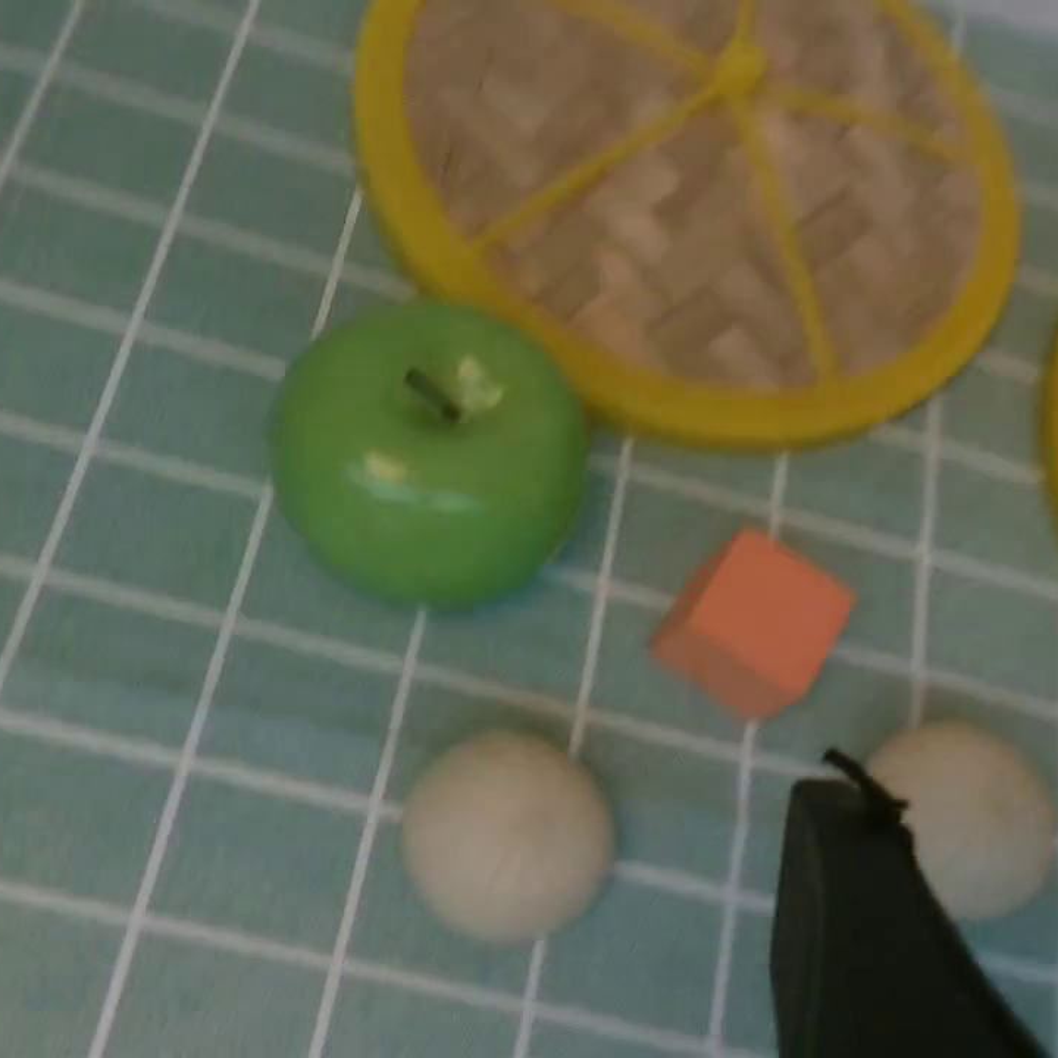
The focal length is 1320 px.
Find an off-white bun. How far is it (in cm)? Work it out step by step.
Location: (509, 835)
Edge pixels: (433, 765), (581, 912)
Size in pixels = √((581 − 433)² + (912 − 765)²) = 209 px
Physical size ≈ 4.8 cm
Depth = focal length × physical size ÷ size in pixels = 1320 × 4.8 ÷ 209 = 30.3 cm
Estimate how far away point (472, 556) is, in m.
0.31
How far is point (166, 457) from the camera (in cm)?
35.5
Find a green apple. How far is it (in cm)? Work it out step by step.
Location: (431, 445)
Edge pixels: (272, 422), (584, 484)
Size in pixels = √((584 − 272)² + (484 − 422)²) = 318 px
Physical size ≈ 7.5 cm
Depth = focal length × physical size ÷ size in pixels = 1320 × 7.5 ÷ 318 = 31.1 cm
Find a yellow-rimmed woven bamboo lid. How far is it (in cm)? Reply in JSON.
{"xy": [691, 178], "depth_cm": 39.6}
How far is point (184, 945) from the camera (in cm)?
31.1
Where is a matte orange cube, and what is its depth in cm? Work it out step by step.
Location: (750, 629)
Edge pixels: (711, 694), (799, 556)
Size in pixels = √((799 − 711)² + (694 − 556)²) = 164 px
Physical size ≈ 4.4 cm
Depth = focal length × physical size ÷ size in pixels = 1320 × 4.4 ÷ 164 = 35.4 cm
